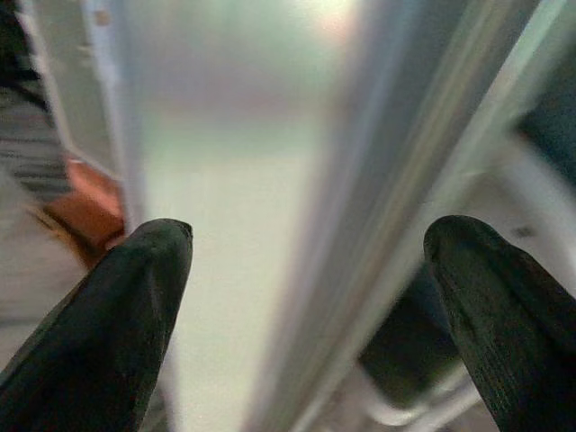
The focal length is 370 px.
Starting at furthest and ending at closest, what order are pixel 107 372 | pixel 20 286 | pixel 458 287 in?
pixel 20 286, pixel 458 287, pixel 107 372

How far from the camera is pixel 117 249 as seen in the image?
0.07 metres

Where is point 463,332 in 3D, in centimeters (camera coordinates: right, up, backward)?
(3.9, -2.7, -8.1)

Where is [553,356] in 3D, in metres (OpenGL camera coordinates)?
(0.044, -0.024, -0.060)

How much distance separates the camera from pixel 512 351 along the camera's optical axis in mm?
68

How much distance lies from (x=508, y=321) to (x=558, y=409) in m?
0.01

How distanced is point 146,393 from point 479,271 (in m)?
0.07

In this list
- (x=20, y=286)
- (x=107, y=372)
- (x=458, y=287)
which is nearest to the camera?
(x=107, y=372)

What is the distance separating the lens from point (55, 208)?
877 millimetres

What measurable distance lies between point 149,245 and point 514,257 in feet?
0.24

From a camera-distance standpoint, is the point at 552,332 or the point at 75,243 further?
the point at 75,243

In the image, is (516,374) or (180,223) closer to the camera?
(516,374)

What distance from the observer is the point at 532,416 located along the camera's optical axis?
0.06 metres

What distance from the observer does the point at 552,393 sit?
60 millimetres

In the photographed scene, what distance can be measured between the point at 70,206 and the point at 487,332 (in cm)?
98.9

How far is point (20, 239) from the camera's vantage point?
88.5 centimetres

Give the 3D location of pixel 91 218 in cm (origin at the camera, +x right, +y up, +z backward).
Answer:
(-47.4, -1.6, -87.5)

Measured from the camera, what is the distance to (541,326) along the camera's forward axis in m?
0.06

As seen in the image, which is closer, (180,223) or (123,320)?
(123,320)

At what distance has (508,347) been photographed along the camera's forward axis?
0.07 meters

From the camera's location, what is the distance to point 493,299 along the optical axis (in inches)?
2.79
